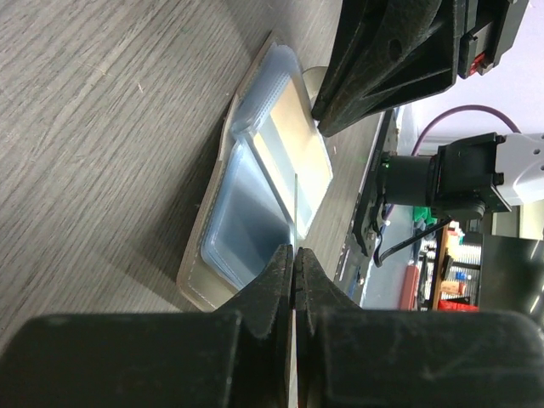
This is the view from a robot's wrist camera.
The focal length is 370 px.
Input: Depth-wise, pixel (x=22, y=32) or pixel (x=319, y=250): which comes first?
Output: Pixel (x=22, y=32)
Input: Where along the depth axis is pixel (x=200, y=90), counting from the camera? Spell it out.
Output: Six inches
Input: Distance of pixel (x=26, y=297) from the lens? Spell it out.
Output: Four inches
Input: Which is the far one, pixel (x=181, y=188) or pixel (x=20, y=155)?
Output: Pixel (x=181, y=188)
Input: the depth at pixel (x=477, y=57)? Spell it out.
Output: Seven inches
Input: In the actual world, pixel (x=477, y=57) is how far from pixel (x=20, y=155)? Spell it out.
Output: Eight inches
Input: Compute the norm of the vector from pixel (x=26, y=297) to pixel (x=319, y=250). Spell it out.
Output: Nine inches
